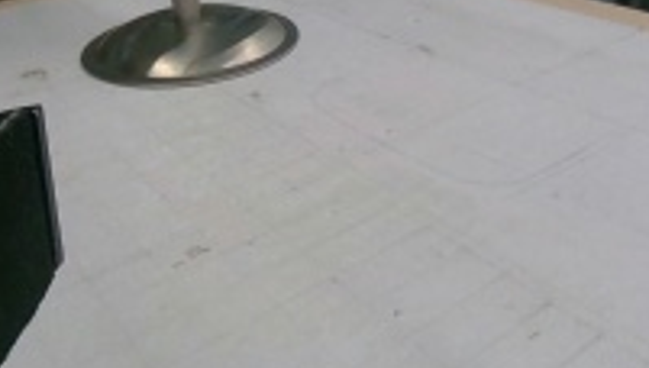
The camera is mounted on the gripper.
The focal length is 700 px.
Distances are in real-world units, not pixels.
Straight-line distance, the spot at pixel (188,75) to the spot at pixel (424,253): 21.2 centimeters.
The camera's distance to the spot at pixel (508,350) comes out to 22.2 centimeters.
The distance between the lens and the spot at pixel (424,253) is 26.3 centimeters.
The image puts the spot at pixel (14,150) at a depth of 8.1 centimeters.
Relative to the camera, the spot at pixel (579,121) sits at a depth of 34.6 centimeters.
